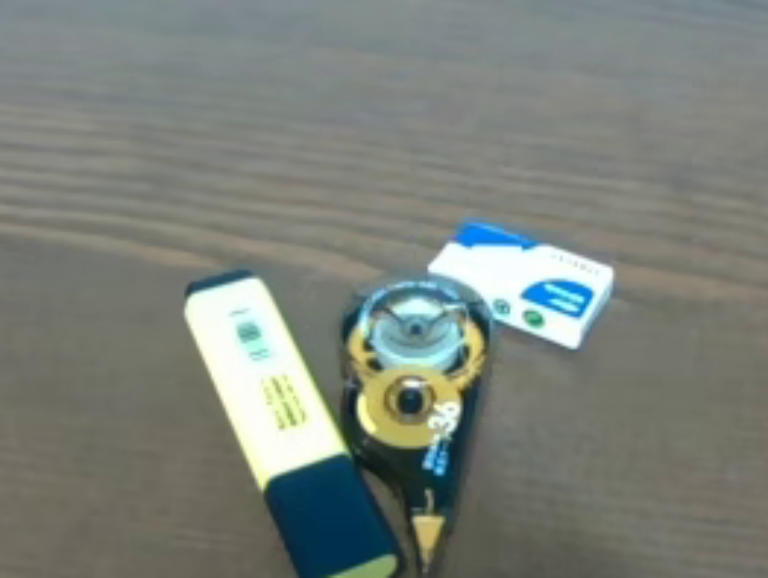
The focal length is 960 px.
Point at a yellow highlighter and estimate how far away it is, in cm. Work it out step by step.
Pixel: (338, 538)
Edges: (244, 454), (330, 416)
Span in the image = √((330 - 244)² + (454 - 416)²) = 94 px
Real span ≈ 2.4 cm
Distance from the camera = focal length · real span / span in the image = 960 · 2.4 / 94 = 24.5 cm
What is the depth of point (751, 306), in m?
0.323
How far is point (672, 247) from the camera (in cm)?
34.0
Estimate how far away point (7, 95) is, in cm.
37.1
